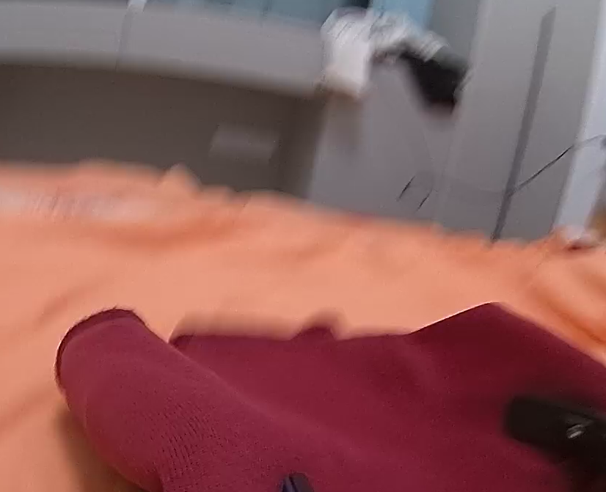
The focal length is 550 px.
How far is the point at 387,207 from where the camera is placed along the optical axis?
6.059ft

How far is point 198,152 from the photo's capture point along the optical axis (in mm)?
2223

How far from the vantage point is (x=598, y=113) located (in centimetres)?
186.5

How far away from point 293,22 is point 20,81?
4.074ft

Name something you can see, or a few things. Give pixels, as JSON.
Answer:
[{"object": "dark red cloth", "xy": [306, 410]}]

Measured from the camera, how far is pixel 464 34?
6.096 feet

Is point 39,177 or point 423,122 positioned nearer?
point 39,177

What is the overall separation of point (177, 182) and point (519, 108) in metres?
1.302

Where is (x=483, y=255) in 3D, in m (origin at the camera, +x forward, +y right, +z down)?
(0.653, 0.220, 0.005)

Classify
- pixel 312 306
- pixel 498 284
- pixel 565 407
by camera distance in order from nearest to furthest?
pixel 565 407 < pixel 312 306 < pixel 498 284

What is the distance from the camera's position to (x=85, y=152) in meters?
2.133

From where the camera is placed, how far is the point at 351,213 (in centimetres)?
183.6

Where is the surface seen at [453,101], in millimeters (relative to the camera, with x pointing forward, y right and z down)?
(1793, 509, -504)

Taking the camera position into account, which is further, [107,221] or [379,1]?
[379,1]

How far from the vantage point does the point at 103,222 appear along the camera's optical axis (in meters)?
0.500

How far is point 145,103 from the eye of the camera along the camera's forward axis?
2.131 meters

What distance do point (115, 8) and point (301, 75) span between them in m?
0.617

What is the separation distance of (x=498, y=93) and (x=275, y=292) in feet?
5.467
